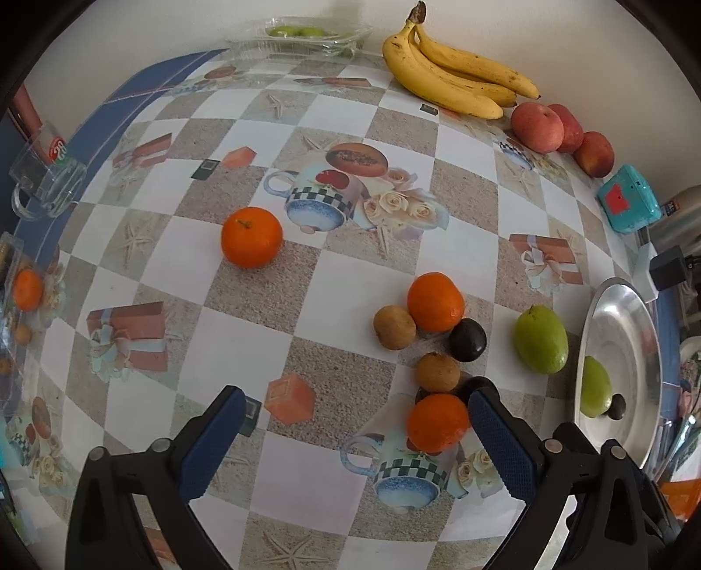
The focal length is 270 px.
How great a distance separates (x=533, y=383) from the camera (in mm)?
169

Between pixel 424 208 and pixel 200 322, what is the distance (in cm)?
18.2

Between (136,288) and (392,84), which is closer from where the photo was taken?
(136,288)

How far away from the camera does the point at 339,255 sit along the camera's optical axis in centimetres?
17.8

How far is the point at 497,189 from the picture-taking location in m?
0.210

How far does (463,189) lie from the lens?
0.204 metres

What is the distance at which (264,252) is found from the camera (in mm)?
149

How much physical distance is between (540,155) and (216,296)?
0.394m

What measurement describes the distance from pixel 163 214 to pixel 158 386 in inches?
5.41

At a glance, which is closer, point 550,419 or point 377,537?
point 377,537

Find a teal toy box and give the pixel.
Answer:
(629, 204)

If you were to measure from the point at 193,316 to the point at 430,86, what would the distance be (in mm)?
327

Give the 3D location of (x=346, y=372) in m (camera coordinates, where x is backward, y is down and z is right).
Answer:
(-0.159, 0.038, -0.005)

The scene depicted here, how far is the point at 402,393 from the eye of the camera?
15.9cm

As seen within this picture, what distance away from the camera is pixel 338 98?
222mm

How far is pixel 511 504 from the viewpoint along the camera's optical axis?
0.464ft

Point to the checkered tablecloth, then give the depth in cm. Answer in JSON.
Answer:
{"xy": [359, 280], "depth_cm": 17.5}

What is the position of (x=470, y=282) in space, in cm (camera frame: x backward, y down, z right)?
(-18.3, -1.9, 8.4)

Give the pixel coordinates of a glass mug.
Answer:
(44, 180)

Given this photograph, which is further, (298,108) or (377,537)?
(298,108)
